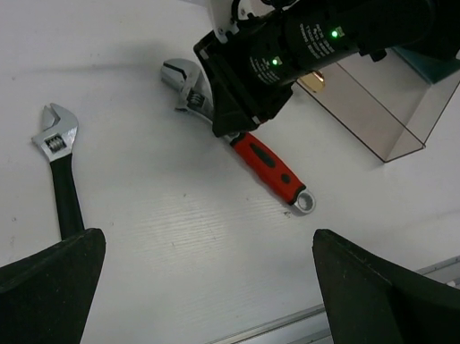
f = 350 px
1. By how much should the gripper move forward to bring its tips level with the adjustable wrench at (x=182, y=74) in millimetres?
295 millimetres
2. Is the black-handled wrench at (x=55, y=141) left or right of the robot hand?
Left
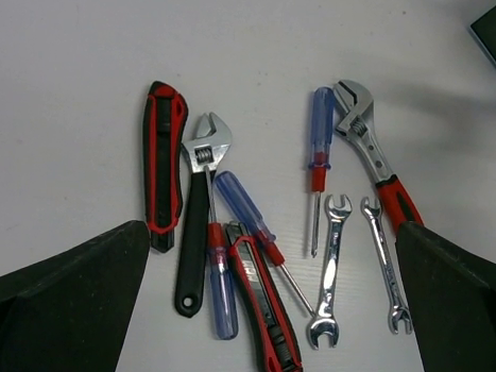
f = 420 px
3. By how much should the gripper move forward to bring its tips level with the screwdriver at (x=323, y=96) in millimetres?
277 millimetres
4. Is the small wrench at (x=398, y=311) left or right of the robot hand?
Right
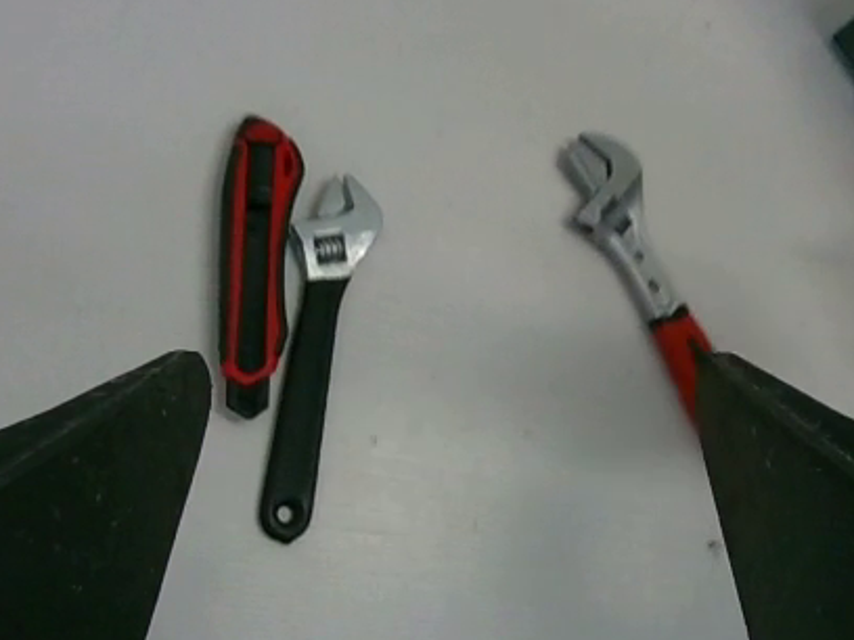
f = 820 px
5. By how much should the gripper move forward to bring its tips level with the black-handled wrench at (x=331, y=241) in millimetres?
203 millimetres
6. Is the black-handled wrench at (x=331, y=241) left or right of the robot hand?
Left
